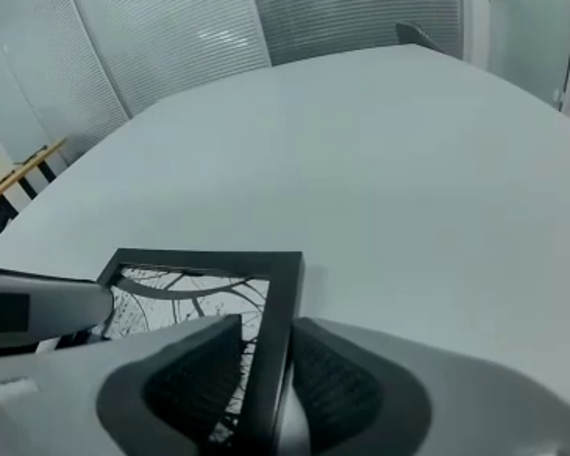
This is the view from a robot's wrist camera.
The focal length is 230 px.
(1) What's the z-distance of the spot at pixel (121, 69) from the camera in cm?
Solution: It's roughly 114.3 centimeters from the lens.
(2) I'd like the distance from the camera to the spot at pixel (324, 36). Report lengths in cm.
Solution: I'd estimate 101.3 centimeters.
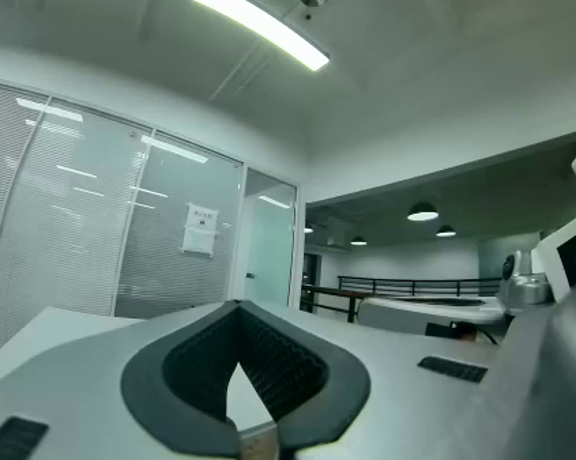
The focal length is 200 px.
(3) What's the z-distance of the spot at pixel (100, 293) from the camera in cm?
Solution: It's roughly 124.9 centimeters from the lens.
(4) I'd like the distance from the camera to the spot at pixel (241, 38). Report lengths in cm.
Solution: I'd estimate 180.8 centimeters.
